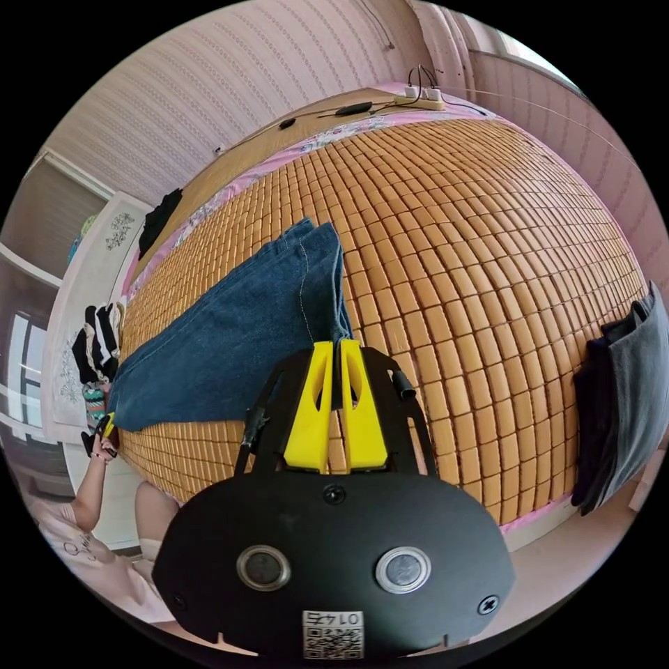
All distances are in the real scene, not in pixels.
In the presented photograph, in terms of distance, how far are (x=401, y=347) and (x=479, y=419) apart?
0.120m

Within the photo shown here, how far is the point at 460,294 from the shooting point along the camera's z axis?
20.3cm

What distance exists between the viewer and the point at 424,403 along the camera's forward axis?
0.195 m

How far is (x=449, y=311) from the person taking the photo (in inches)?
8.06

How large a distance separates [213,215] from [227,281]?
16.39 inches

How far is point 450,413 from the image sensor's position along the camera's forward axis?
182 mm

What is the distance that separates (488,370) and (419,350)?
0.271 ft

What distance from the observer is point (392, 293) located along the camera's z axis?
0.235 meters

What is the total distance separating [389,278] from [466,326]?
0.113 m

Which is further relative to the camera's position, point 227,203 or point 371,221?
point 227,203

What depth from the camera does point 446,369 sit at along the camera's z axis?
0.194 meters

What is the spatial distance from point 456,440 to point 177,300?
690mm

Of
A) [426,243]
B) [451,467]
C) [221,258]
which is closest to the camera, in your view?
[451,467]

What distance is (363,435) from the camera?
66 mm

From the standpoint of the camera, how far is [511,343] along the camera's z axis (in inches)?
6.74

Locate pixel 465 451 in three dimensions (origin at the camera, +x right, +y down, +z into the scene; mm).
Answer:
(139, 118, 166)

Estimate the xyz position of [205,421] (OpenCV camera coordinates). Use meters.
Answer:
(-0.237, 0.144, 0.294)

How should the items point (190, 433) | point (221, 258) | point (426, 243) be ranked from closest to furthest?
point (426, 243), point (190, 433), point (221, 258)

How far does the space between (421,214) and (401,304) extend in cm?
15.9

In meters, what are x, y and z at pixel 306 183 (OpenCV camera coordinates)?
(-0.067, -0.363, 0.364)

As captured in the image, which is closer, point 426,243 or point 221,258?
point 426,243

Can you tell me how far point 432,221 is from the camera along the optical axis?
23.7 cm

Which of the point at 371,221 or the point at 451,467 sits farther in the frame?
the point at 371,221
